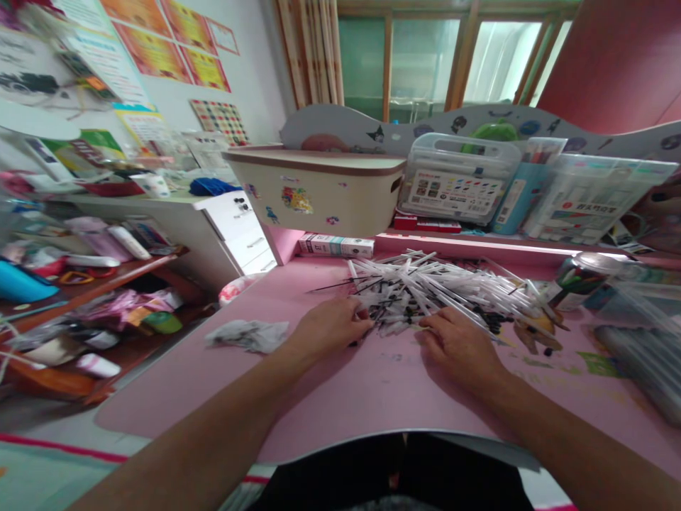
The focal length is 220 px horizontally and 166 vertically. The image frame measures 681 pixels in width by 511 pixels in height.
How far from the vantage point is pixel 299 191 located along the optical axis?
0.31 meters

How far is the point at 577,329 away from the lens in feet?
0.94

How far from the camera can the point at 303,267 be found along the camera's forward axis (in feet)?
1.75

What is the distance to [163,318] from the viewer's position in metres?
1.12

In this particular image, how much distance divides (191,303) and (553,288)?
142.6 cm

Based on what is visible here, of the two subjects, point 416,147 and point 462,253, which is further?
point 462,253

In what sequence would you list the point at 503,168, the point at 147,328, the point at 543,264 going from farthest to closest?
the point at 147,328 > the point at 543,264 > the point at 503,168

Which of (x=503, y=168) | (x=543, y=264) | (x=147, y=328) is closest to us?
(x=503, y=168)

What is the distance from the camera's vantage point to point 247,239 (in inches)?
44.50

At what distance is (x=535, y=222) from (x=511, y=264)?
8.16 inches

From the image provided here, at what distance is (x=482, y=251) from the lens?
1.547ft

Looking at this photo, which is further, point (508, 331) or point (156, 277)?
point (156, 277)

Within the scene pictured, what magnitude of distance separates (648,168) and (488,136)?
0.689ft

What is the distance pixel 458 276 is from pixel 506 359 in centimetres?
18.8

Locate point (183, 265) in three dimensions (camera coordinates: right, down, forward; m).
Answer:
(-0.693, 0.058, 1.216)

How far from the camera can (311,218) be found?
340 mm

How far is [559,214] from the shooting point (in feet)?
0.84

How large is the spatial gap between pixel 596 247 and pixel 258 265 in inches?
50.09

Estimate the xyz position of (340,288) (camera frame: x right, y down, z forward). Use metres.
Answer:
(0.003, 0.087, 0.448)

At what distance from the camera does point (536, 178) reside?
10.34 inches

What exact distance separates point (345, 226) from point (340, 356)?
0.800 feet

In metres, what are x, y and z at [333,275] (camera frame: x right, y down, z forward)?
(-0.011, 0.057, 0.485)

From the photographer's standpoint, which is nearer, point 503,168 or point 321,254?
point 503,168
